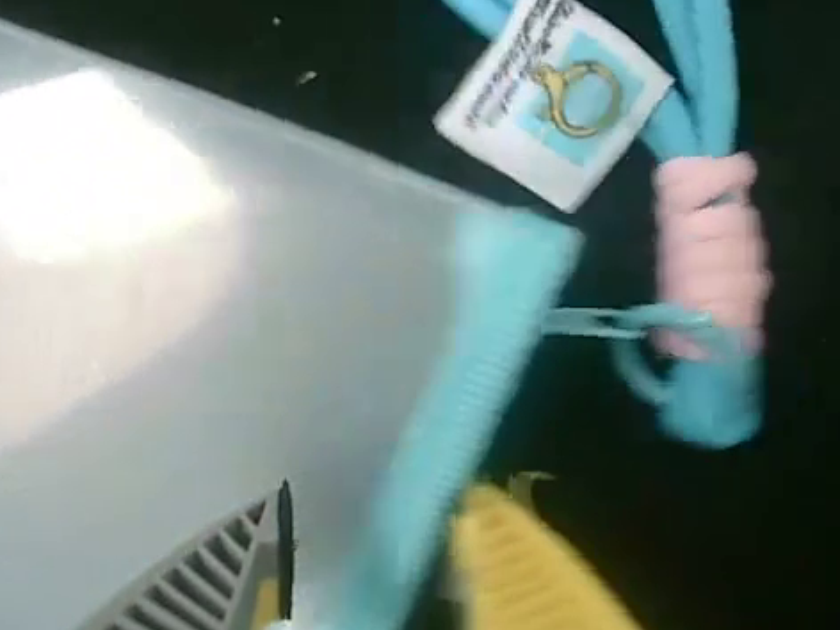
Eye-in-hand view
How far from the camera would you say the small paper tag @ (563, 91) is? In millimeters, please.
155 mm.
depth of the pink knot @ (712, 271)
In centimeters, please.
14.9 cm.
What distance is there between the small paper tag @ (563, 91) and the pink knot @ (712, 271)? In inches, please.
1.7 in.
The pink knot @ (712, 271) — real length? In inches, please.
1.2 in.
